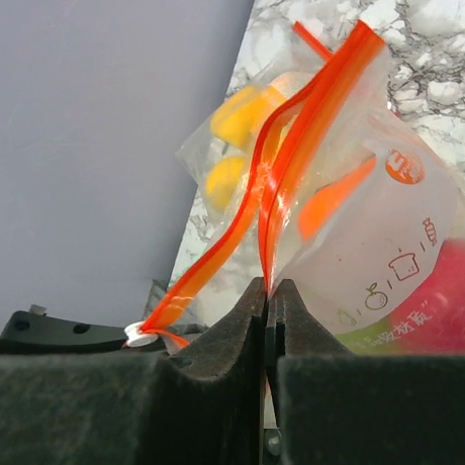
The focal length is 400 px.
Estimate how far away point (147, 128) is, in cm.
62.5
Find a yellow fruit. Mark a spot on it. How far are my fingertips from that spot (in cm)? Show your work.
Where the fingertips would meet: at (271, 285), depth ≈ 14.9 cm
Yellow fruit: at (221, 181), depth ≈ 48.9 cm
Ahead = object depth − fingertip depth = 48.9 − 14.9 = 34.0 cm
Right of the fingertips ≈ -7.7 cm
Down from the fingertips ≈ -8.6 cm
Straight-line distance = √(ahead² + right² + down²) = √(34.0² + (-7.7)² + (-8.6)²) = 35.9 cm
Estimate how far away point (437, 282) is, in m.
0.194
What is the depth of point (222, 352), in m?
0.080
